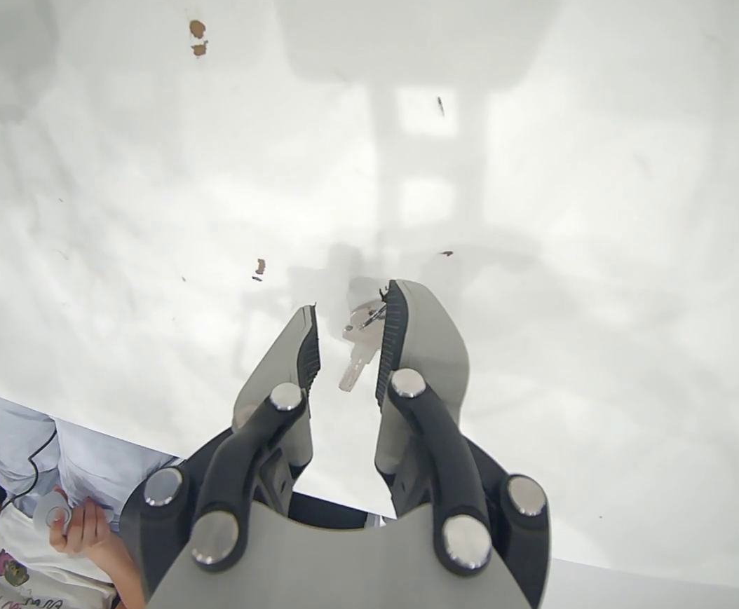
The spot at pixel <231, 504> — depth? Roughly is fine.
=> approx. 2 in
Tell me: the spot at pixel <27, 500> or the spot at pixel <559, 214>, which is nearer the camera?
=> the spot at pixel <559, 214>
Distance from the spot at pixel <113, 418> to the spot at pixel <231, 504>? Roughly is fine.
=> approx. 11 in
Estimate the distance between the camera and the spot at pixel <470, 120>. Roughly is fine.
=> approx. 4 in
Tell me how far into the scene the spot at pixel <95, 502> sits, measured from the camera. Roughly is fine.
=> approx. 21 in
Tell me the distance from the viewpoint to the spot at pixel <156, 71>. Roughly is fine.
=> approx. 4 in
